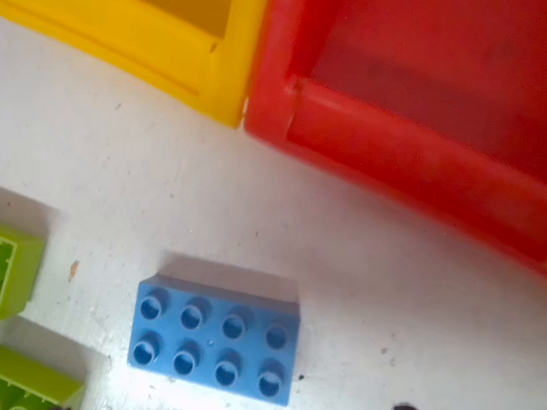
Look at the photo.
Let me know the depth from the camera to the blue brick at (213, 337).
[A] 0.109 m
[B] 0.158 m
B
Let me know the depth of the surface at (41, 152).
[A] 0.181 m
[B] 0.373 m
A
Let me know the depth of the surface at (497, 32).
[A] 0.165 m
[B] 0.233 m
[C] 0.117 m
A
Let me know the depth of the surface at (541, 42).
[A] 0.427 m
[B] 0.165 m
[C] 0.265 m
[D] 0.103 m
B
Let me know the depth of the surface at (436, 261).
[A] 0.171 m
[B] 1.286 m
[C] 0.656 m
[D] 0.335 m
A
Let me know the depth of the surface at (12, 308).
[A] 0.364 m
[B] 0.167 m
B
